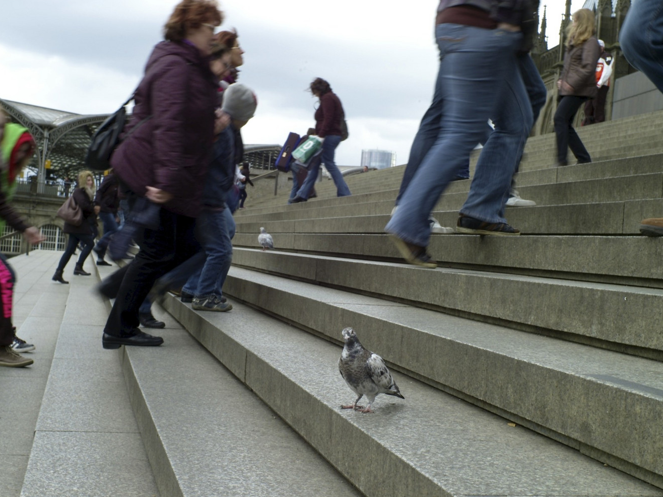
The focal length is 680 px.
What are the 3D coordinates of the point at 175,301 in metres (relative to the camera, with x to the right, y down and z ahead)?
(-1.35, 0.46, 5.87)

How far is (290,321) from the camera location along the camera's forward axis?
4352 millimetres

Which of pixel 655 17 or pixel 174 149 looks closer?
pixel 655 17

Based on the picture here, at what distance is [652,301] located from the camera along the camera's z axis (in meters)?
2.20

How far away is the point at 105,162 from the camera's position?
13.5 feet

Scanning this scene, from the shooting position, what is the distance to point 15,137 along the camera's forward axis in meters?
4.65

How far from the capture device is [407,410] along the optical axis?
2.38 m

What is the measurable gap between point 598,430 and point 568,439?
0.17 m

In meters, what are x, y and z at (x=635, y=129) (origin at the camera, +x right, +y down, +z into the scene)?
(5.64, -2.22, 12.68)

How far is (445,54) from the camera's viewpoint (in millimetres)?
3481

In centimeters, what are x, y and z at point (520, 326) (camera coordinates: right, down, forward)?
(80, 33, 289)

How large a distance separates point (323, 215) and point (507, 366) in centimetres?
751

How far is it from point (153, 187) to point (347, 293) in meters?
1.50

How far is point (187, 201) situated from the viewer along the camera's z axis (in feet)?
13.0

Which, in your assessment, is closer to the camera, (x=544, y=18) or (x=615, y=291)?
(x=615, y=291)

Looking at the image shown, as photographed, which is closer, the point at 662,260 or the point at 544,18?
the point at 662,260

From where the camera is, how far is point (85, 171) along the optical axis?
11238 mm

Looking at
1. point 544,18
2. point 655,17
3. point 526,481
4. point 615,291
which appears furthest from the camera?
point 544,18

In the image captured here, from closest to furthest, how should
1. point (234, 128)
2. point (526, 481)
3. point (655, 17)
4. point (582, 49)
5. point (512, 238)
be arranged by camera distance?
point (526, 481), point (655, 17), point (512, 238), point (234, 128), point (582, 49)

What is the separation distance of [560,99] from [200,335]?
4.96 meters

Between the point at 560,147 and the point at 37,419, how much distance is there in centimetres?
596

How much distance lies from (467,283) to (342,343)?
2.40 feet

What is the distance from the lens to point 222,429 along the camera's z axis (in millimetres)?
2750
